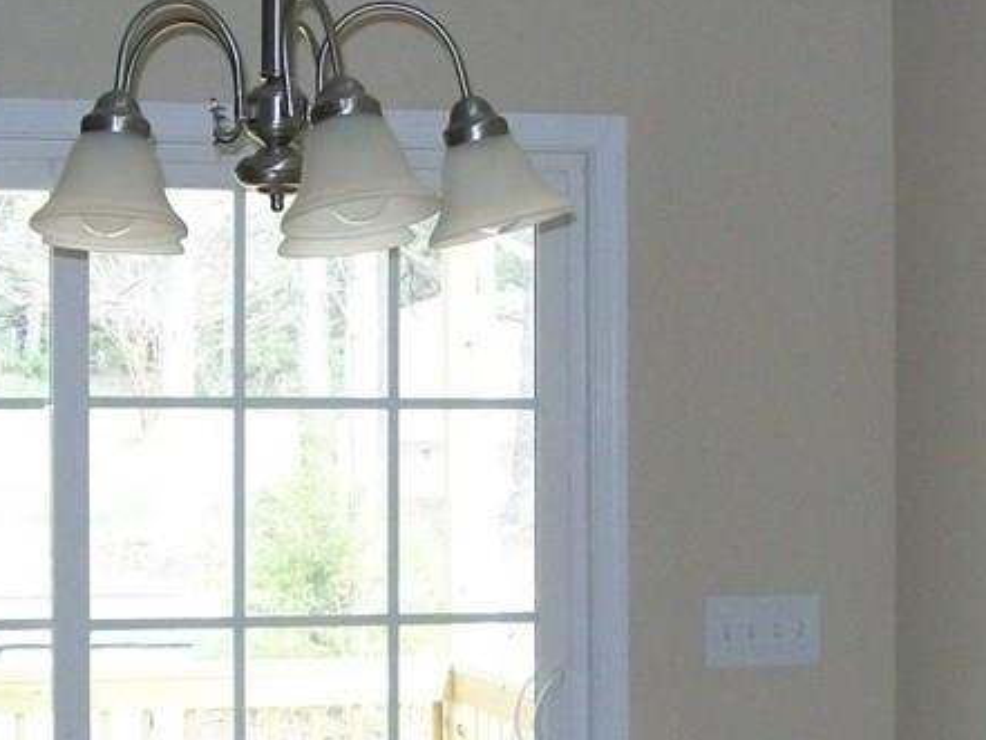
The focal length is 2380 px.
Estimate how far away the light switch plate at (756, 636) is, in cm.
414.4
